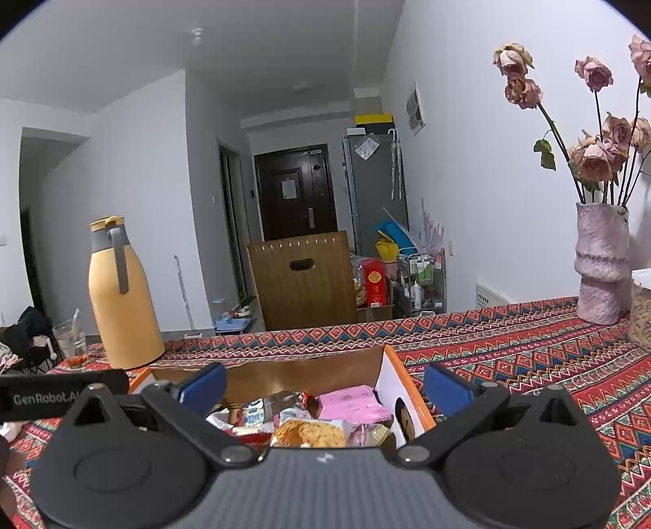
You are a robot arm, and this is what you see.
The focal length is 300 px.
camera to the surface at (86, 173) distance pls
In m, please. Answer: 2.35 m
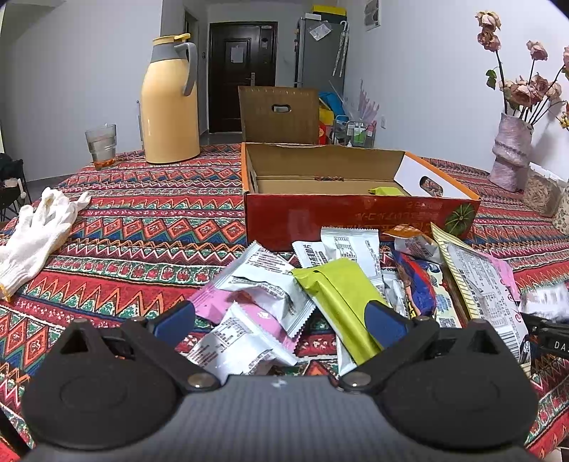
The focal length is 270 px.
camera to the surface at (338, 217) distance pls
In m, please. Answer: 0.27 m
